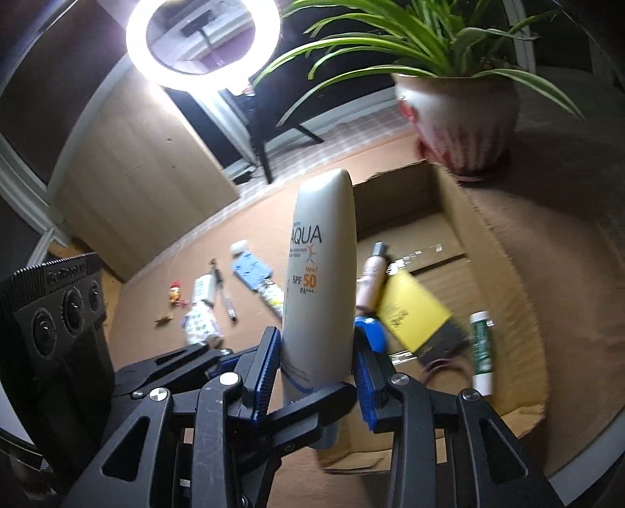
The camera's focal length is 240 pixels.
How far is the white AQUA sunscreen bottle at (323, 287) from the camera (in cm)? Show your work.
Physical span ≈ 3.2 cm
Edges: (285, 286), (355, 289)
Span in pixels = √((355 - 285)² + (289 - 286)²) = 70 px
Depth = focal length × physical span / span in pixels = 240 × 3.2 / 70 = 11.0 cm
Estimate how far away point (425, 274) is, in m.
0.23
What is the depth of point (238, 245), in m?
0.39
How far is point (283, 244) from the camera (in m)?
0.35
